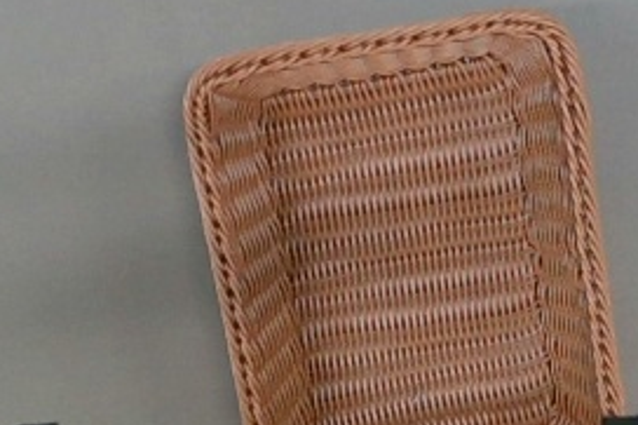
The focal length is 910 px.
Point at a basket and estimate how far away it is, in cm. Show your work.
Location: (397, 196)
Edges: (224, 315), (602, 258)
Span in the image = sqrt((602 - 224)^2 + (315 - 258)^2) = 382 px
Physical span: about 24.3 cm
Depth = focal length * physical span / span in the image = 910 * 24.3 / 382 = 57.9 cm
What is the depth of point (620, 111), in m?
0.607
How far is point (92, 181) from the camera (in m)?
0.626
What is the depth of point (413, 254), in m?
0.625
